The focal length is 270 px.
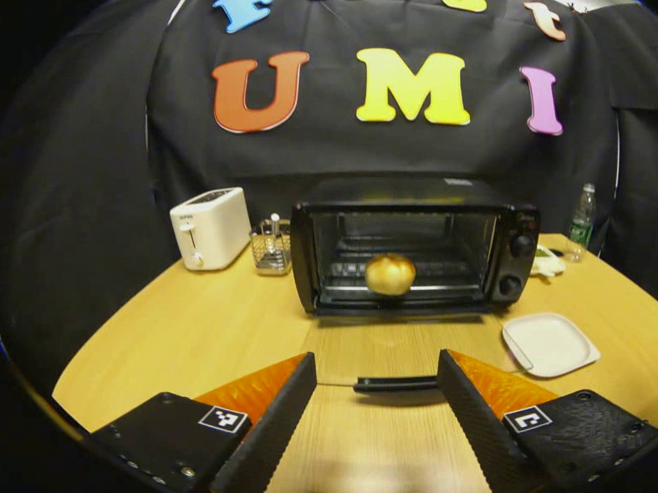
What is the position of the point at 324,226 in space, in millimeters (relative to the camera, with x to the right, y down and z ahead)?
(-7, -33, 385)

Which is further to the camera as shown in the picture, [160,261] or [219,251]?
[160,261]

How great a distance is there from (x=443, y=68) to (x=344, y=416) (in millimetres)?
868

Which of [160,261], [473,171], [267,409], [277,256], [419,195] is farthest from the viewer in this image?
[160,261]

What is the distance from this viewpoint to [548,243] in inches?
20.70

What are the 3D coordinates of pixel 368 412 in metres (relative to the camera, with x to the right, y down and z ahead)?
(0.030, 0.189, 0.217)

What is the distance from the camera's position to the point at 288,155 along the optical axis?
2.206 feet

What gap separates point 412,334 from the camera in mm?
316

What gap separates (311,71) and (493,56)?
55.0 centimetres

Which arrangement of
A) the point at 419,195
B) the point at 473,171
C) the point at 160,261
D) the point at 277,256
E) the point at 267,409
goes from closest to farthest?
the point at 267,409, the point at 419,195, the point at 277,256, the point at 473,171, the point at 160,261

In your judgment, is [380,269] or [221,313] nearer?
[380,269]

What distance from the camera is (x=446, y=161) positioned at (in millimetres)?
629

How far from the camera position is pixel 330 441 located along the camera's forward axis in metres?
0.187

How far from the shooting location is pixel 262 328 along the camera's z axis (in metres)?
0.357

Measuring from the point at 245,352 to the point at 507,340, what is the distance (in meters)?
0.338

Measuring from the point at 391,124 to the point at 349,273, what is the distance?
0.472m

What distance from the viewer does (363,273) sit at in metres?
0.402

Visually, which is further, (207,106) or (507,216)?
(207,106)

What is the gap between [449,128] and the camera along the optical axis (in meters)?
0.594

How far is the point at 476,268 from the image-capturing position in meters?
0.339

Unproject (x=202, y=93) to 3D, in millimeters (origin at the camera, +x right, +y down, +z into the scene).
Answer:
(-415, -513, 618)

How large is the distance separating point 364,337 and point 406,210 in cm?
18.9

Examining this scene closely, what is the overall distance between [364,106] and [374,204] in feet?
1.556
